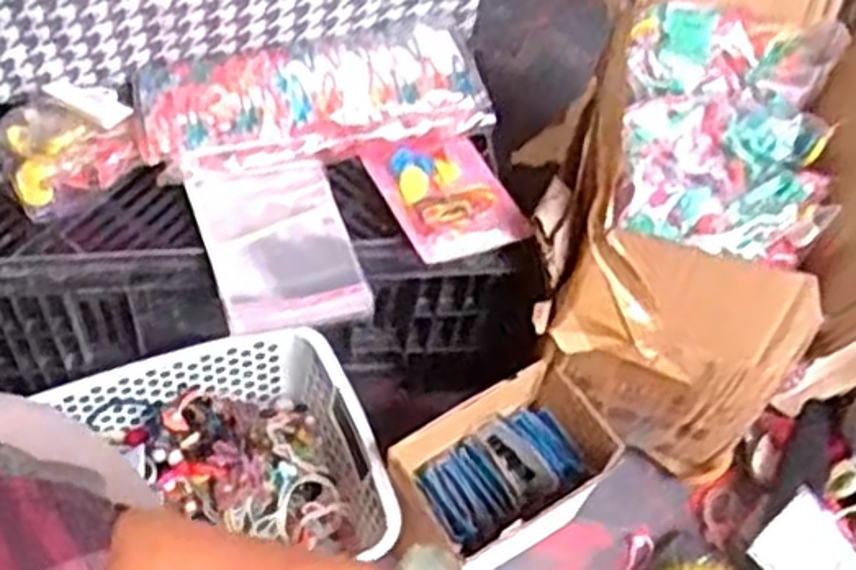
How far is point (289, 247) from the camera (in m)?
0.66
